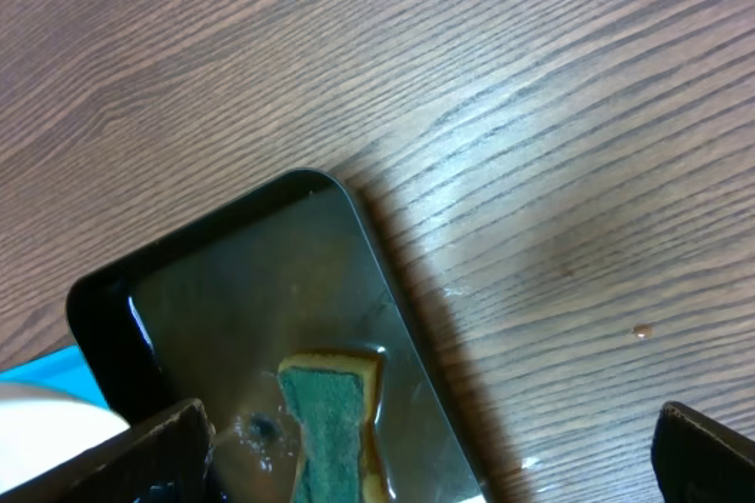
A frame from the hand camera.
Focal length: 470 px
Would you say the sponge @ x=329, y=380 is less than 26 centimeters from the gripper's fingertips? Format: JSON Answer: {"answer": true}
